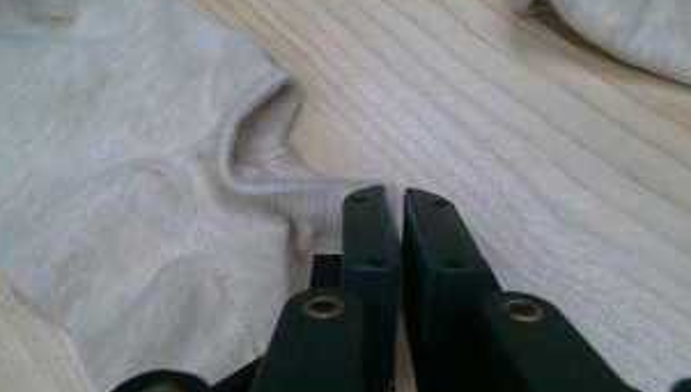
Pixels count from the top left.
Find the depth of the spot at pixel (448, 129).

Estimated at 12.7 centimeters.

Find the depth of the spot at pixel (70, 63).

Estimated at 13.1 centimeters.

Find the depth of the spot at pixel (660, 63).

Estimated at 12.6 centimeters.

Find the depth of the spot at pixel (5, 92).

Estimated at 13.8 centimeters.

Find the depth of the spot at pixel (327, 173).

Estimated at 11.8 centimeters.

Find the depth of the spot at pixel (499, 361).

Estimated at 6.4 centimeters.

